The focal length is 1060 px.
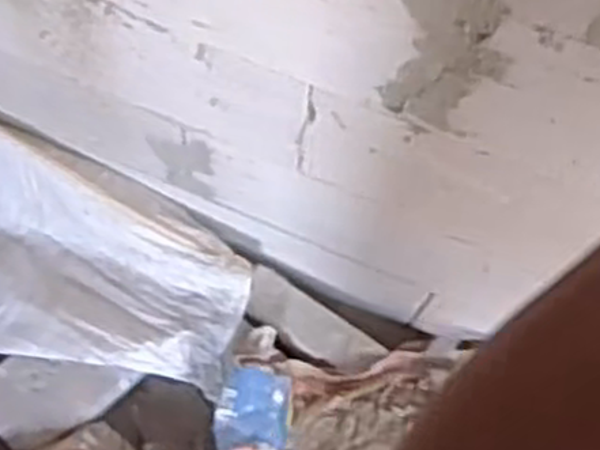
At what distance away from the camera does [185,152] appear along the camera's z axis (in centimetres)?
115.1

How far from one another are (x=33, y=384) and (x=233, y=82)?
1.981 ft

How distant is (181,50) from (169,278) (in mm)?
516

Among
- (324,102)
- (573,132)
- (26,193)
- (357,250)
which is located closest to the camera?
(573,132)

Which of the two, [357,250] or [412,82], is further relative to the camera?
[357,250]

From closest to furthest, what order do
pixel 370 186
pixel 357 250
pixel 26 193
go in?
pixel 370 186, pixel 357 250, pixel 26 193

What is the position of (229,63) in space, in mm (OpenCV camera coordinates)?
(-60, -138, 903)

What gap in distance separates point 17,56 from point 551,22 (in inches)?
26.44

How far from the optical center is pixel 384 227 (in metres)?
1.09

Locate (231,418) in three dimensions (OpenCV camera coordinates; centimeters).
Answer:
(-8.5, 24.1, 131.2)

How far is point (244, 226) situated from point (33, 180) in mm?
278

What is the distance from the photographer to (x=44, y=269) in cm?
131.8

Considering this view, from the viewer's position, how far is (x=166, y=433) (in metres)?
1.44

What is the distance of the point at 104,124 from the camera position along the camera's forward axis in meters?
1.19

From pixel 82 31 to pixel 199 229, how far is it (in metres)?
0.40

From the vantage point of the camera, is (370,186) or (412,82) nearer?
(412,82)

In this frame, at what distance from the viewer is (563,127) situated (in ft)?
2.57

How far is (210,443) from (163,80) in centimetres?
54.4

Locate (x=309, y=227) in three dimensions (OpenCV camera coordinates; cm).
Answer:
(1.0, 0.3, 118.0)

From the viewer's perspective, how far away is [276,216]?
1193 mm

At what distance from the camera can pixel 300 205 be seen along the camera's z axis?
1139 mm

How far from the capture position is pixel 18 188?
53.00 inches

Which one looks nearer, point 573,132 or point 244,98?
point 573,132
